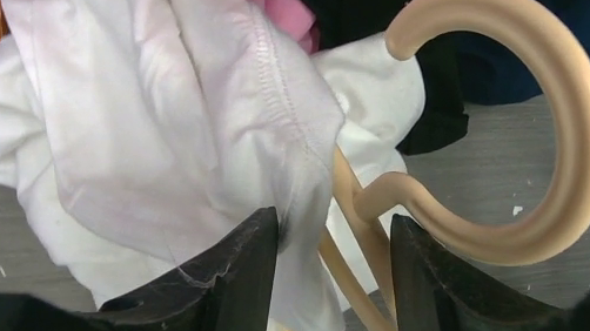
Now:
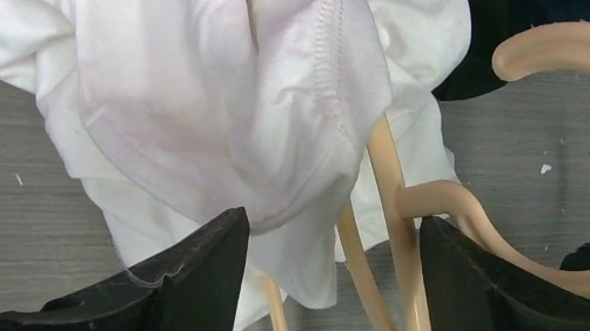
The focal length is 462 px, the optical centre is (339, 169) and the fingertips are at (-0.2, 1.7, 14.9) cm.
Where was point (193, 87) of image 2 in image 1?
[163, 156]
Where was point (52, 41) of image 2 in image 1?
[27, 140]
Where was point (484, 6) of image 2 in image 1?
[435, 65]
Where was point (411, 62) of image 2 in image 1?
[372, 123]
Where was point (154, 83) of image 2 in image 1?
[127, 160]
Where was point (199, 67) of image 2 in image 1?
[162, 134]
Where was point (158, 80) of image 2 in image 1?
[129, 156]
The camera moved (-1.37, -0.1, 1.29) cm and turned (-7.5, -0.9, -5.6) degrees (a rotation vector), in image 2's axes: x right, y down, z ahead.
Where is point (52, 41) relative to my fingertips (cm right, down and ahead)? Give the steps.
In image 1: (27, 140)
Lens distortion: small, but there's too little parallax to triangulate reliably
Estimated depth ≈ 20.8 cm
Right of the camera ≈ -13.1 cm
Down from the camera ≈ -5.9 cm
From the fingertips = (right, down, depth) − fingertips = (-13.1, -5.9, 20.8) − (-0.2, 1.7, 14.9) = (-12.9, -7.6, 5.9) cm
If I closed now, would that point be between the fingertips? no
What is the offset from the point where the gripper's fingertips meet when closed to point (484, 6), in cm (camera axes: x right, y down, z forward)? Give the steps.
In image 1: (435, 65)
Lens distortion: small, but there's too little parallax to triangulate reliably
Estimated depth ≈ 30.1 cm
Right of the camera = (x − centre x) × depth / focal length = (484 − 339) × 30.1 / 462 = 9.4 cm
Down from the camera = (y − centre y) × depth / focal length = (6 − 169) × 30.1 / 462 = -10.6 cm
From the fingertips = (right, down, depth) − fingertips = (9.4, -10.6, 30.1) − (-0.2, 1.7, 14.9) = (9.6, -12.3, 15.2) cm
If I closed now, would that point be between the fingertips? no
